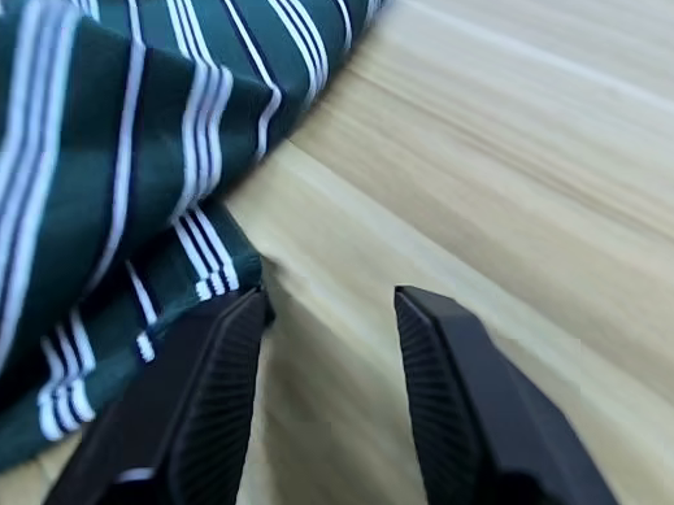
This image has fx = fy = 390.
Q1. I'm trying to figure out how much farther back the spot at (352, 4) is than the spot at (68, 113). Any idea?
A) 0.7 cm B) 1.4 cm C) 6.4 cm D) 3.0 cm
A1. C) 6.4 cm

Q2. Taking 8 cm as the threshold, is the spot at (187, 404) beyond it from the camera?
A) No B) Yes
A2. A) No

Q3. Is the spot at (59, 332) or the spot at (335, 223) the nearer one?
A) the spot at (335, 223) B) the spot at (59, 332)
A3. B) the spot at (59, 332)

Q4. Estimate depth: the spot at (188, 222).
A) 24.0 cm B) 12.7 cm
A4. B) 12.7 cm

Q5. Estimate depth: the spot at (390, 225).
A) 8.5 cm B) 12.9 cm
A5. B) 12.9 cm

